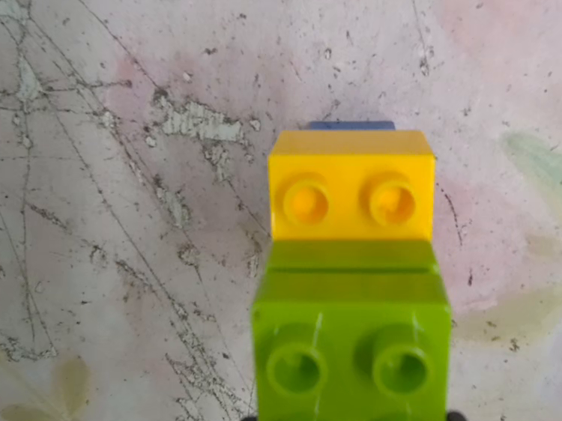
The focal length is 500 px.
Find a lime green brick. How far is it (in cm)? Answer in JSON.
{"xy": [348, 332], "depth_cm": 7.9}
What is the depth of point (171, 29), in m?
0.182
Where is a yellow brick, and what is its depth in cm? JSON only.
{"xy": [354, 183], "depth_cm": 9.3}
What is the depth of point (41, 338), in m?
0.217
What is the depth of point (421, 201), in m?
0.093
